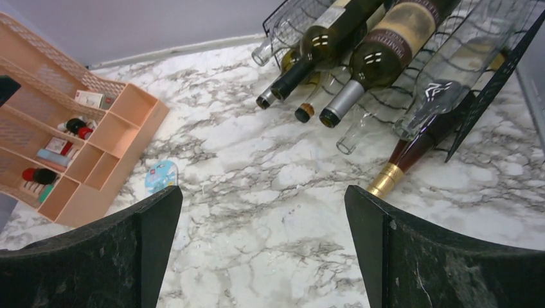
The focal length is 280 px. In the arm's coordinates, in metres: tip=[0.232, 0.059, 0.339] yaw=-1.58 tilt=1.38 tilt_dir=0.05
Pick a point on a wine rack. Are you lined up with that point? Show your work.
Wine rack: pixel (521, 40)
Going straight down, the gripper lands at: (333, 266)
Offset right in the image: about 0.295 m
Offset up in the image: about 0.265 m
Image right, in the arm's axes = (cos(yaw), sin(yaw)) = (cos(-1.58), sin(-1.58)) = (-0.009, -1.000)
Image up, in the arm's axes = (-sin(yaw), cos(yaw)) = (1.000, -0.009)
Move = offset right * image right + offset up * image up = 0.295 * (-0.009, -1.000) + 0.265 * (1.000, -0.009) = (0.262, -0.297) m
Target = tip + move = (0.232, 0.059) + (0.262, -0.297) = (0.494, -0.238) m
Distance to move = sqrt(0.262^2 + (-0.297)^2) = 0.396 m
Lined up (within 0.02 m)? 0.396 >= 0.02, so no
